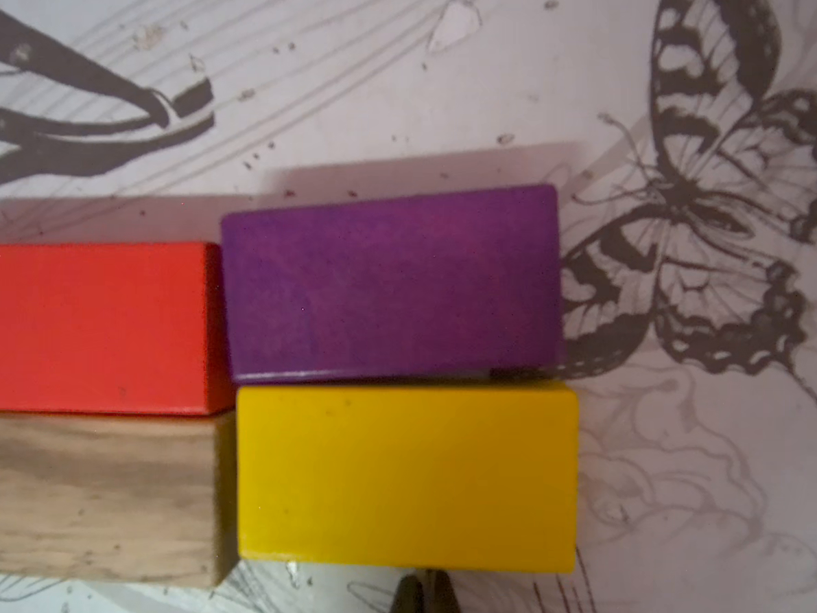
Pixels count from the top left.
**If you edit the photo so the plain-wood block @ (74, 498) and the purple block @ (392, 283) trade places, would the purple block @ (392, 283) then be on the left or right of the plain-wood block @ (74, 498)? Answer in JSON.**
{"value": "left"}

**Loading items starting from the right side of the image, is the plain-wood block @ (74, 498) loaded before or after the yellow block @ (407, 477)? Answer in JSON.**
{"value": "after"}

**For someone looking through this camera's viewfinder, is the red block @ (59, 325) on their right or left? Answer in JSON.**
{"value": "left"}

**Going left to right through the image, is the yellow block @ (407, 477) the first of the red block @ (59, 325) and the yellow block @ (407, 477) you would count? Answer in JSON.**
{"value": "no"}

